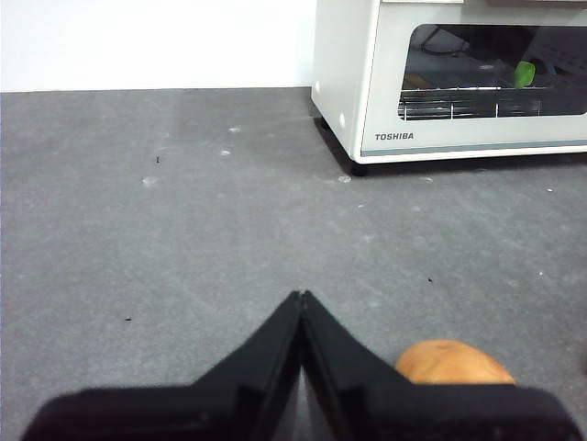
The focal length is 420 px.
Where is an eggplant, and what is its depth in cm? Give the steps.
Location: (524, 73)
Edges: (525, 62), (525, 86)
Span in pixels = 86 - 62 = 24 px
True span ≈ 2.4 cm
Distance = focal length * true span / span in pixels = 420 * 2.4 / 24 = 42.0 cm
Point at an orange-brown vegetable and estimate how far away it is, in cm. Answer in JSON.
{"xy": [454, 363], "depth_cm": 18.6}
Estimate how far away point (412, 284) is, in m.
0.319
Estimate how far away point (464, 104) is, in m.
0.422
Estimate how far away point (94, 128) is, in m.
0.549
